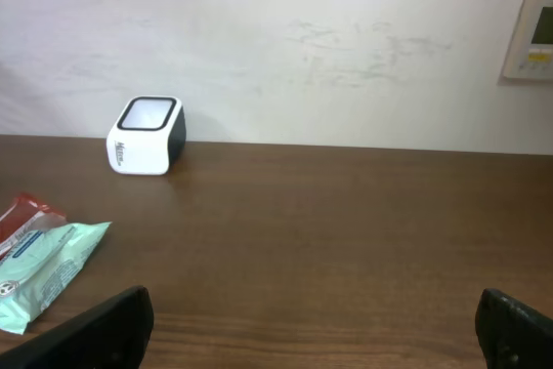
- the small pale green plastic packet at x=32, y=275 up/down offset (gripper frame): 0.110 m down
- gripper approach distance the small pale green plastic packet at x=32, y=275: 0.142 m
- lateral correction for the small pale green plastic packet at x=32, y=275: left
